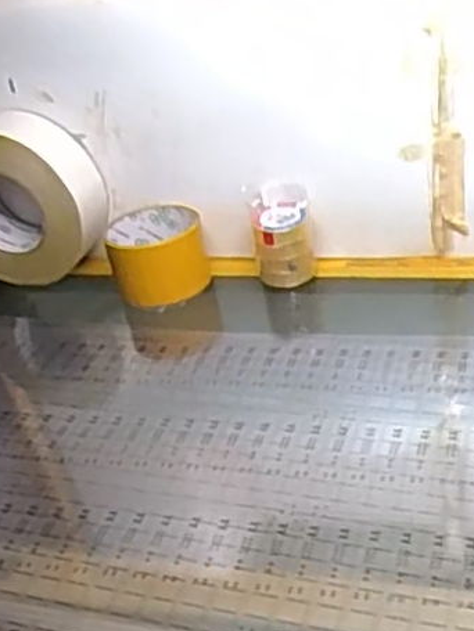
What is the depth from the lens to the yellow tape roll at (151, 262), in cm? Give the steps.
Edges: (106, 255), (207, 255)
Real span parallel to the image plane ≈ 8.7 cm
Apparent span = 207 - 106 = 101 px
Focal length ≈ 840 px
Distance = focal length * real span / apparent span = 840 * 8.7 / 101 = 72.4 cm
